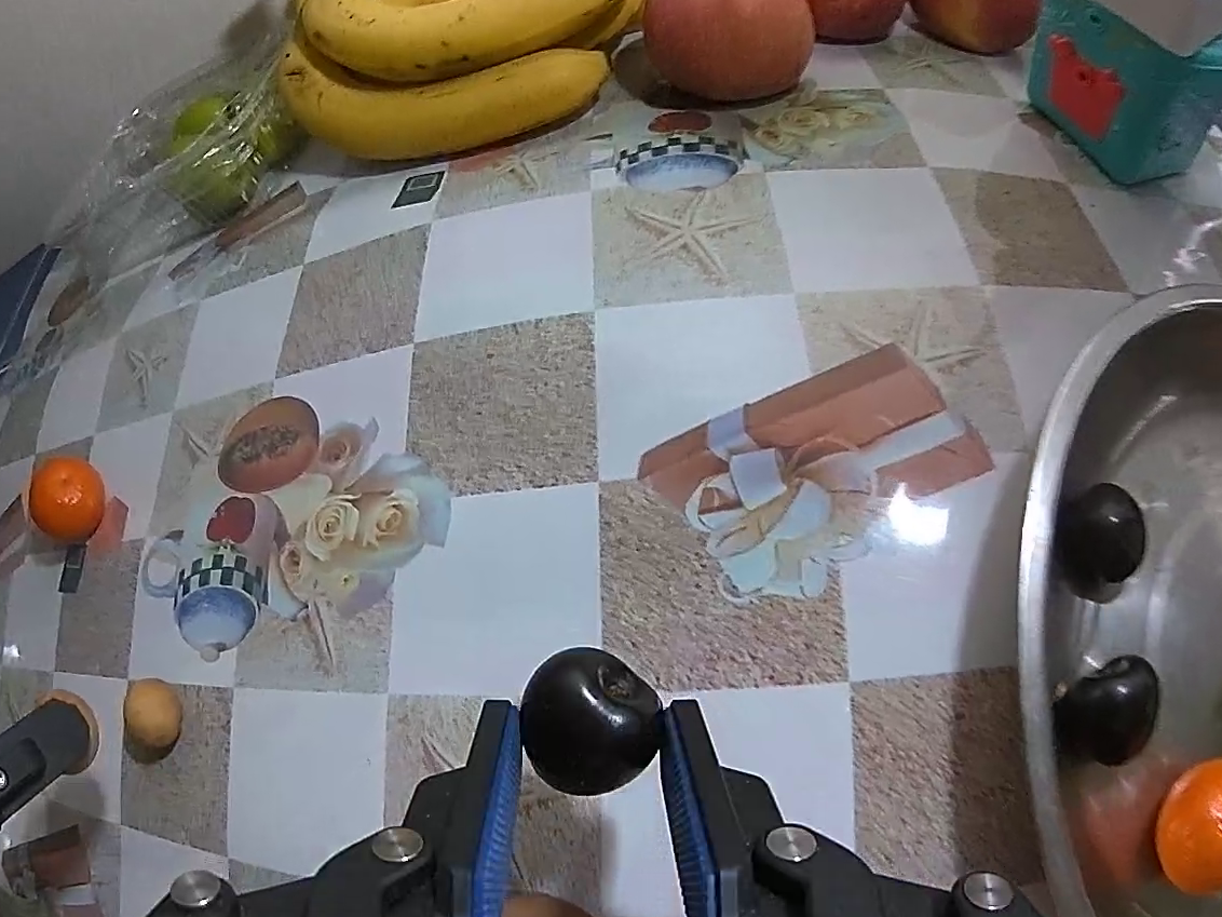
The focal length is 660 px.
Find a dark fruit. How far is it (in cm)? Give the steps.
Location: (588, 716)
Opposite edges: (532, 676), (641, 772)
Span in the image = sqrt((641 - 532)**2 + (772 - 676)**2) = 145 px
True span ~ 2.6 cm
Depth = focal length * true span / span in the image = 660 * 2.6 / 145 = 11.8 cm
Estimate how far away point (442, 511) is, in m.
0.205
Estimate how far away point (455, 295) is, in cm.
22.8
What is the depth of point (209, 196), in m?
0.277
